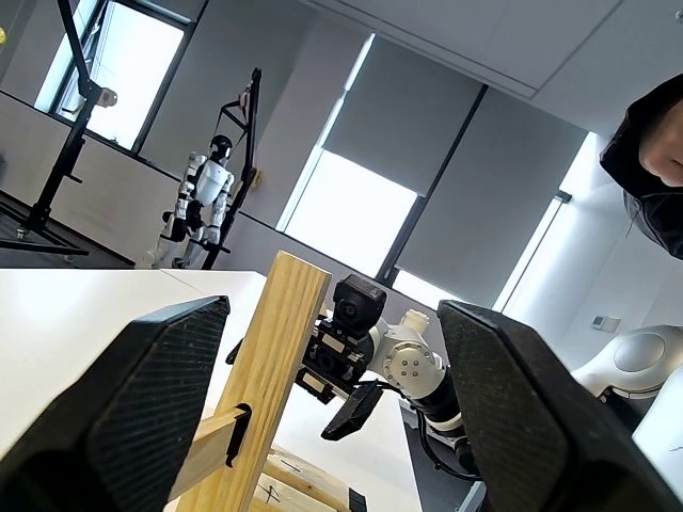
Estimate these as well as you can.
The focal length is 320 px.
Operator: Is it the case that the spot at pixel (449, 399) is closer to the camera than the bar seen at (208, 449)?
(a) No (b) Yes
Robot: a
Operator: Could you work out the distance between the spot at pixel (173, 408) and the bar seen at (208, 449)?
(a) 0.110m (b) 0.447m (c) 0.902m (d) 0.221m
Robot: a
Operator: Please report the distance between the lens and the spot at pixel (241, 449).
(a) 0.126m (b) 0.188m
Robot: b
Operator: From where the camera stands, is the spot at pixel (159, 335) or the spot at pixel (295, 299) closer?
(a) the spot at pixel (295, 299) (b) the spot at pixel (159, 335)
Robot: b
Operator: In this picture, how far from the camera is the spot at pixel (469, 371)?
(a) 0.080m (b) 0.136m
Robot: a
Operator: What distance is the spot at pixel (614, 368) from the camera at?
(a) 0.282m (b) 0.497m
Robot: a
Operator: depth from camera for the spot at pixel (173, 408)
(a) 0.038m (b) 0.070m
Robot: b
